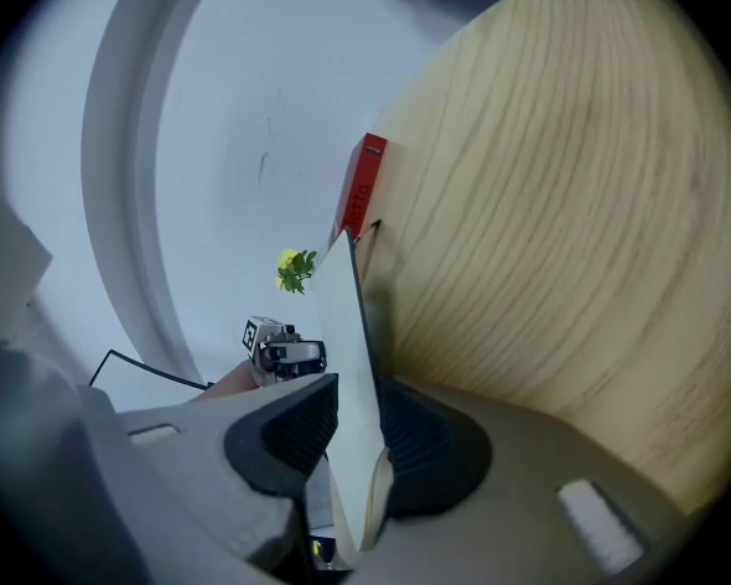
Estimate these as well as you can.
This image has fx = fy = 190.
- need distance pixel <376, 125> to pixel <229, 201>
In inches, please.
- 16.0 in.
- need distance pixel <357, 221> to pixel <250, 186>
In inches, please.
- 12.4 in.
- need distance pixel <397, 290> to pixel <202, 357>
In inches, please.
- 41.2 in.
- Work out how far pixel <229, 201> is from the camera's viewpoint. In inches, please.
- 15.3 in.
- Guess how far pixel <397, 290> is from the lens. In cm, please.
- 16.6 cm.
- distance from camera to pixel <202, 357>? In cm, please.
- 71.8 cm.
